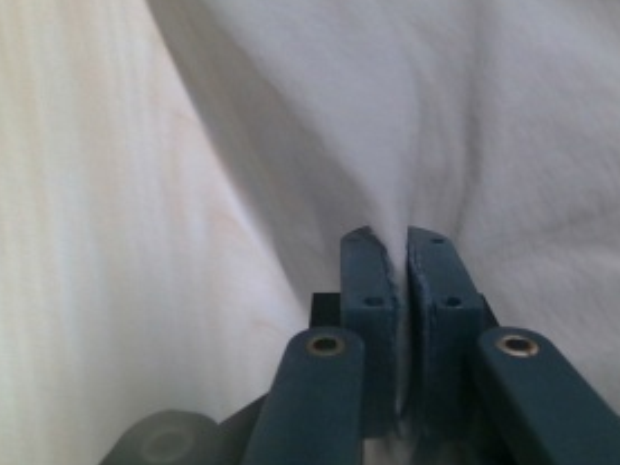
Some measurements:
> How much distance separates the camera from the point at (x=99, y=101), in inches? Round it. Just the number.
7
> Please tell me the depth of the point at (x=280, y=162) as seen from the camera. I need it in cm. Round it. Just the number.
14
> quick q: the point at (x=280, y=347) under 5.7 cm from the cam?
No
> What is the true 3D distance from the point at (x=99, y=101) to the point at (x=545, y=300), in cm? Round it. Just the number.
16
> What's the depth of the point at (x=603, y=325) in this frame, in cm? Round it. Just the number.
10
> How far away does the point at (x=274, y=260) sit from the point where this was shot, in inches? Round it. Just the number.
5
